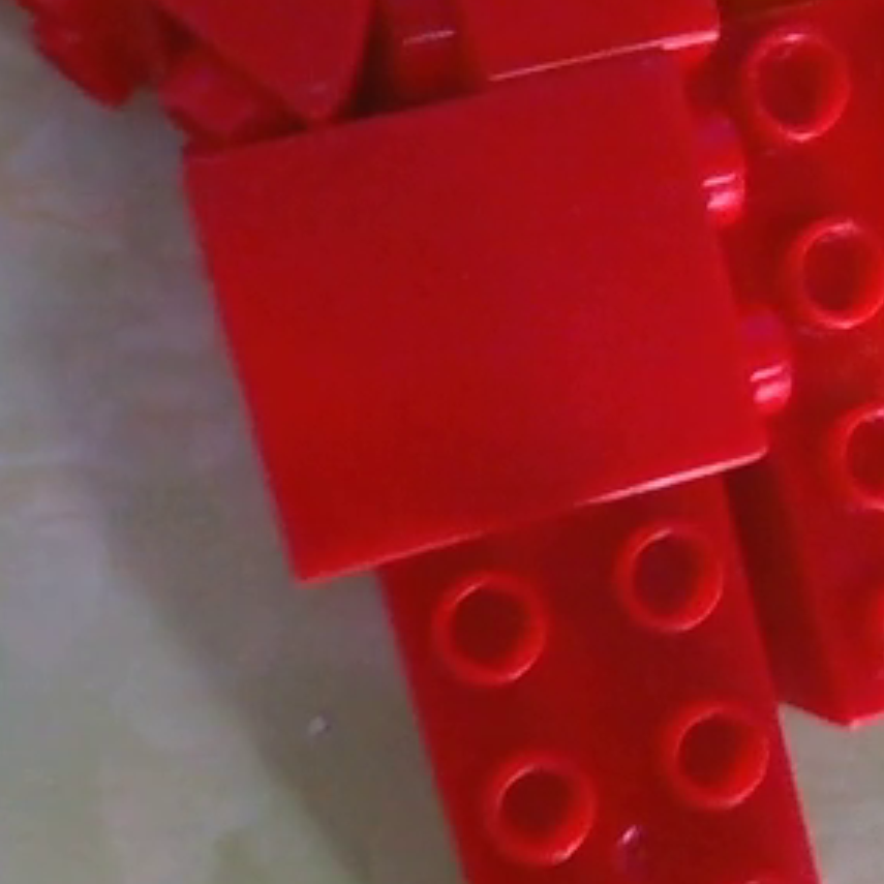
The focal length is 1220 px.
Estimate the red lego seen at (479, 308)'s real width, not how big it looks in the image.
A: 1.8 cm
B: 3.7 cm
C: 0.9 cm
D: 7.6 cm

B

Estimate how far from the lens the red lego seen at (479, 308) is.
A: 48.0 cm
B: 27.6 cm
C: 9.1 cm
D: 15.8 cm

C

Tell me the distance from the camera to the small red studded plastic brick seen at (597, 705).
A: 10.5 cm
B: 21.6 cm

A

